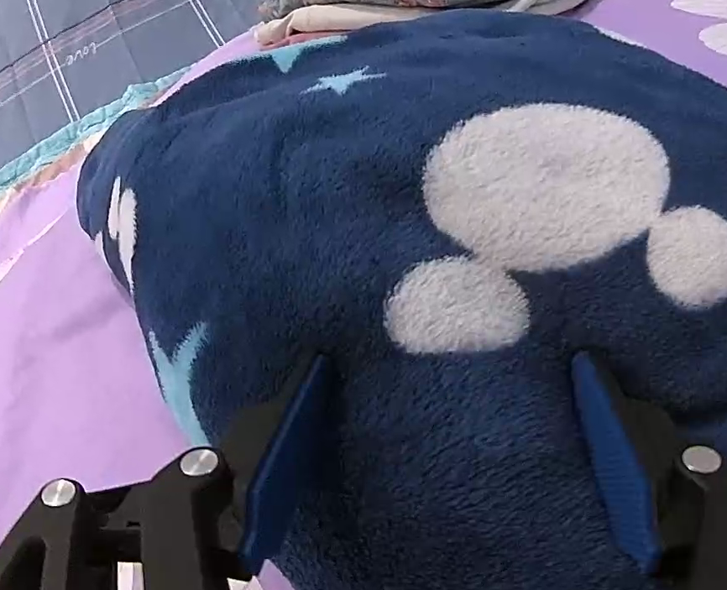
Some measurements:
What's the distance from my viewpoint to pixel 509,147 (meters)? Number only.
0.132
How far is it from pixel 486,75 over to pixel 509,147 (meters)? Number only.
0.039
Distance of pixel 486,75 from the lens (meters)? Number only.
0.155
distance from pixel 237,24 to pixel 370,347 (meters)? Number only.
0.974
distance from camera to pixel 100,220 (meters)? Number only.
0.249
